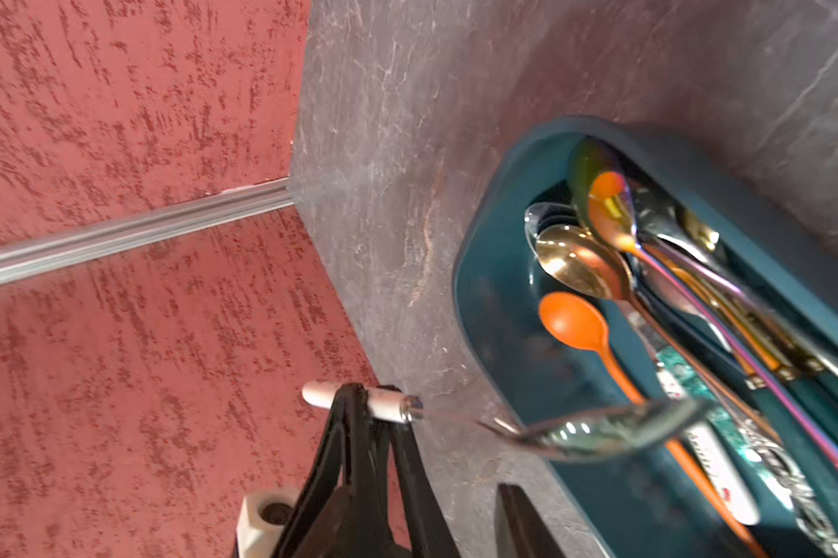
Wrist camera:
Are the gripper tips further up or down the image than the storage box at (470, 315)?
The gripper tips are further down in the image.
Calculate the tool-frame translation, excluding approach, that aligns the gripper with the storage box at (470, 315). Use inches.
Go 1.1 inches to the right and 2.0 inches down.
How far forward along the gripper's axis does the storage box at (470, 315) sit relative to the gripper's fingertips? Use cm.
16.8 centimetres more.
